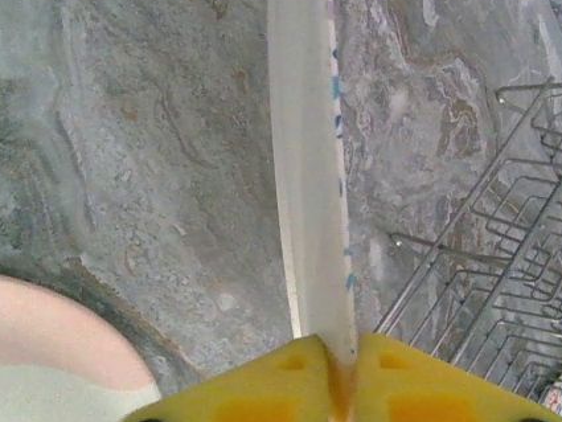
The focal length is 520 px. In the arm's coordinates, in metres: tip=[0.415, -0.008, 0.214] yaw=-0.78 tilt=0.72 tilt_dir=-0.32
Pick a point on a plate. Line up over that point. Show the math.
Plate: pixel (20, 381)
Going straight down, the gripper lands at: (88, 197)
Offset right in the picture ≈ -0.037 m
Offset up in the picture ≈ -0.084 m
Picture right, in the arm's axes = (cos(yaw), sin(yaw)) = (cos(-0.78), sin(-0.78)) = (0.711, -0.703)
Picture up, in the arm's axes = (-sin(yaw), cos(yaw)) = (0.703, 0.711)
Move = offset right × picture right + offset up × picture up = -0.037 × (0.711, -0.703) + (-0.084) × (0.703, 0.711) = (-0.085, -0.034) m
New position = tip + move = (0.415, -0.008) + (-0.085, -0.034) = (0.330, -0.042) m
Distance to move = √((-0.085)² + (-0.034)²) = 0.092 m
Lined up before the move (within 0.02 m)? 0.092 ≥ 0.02, so no
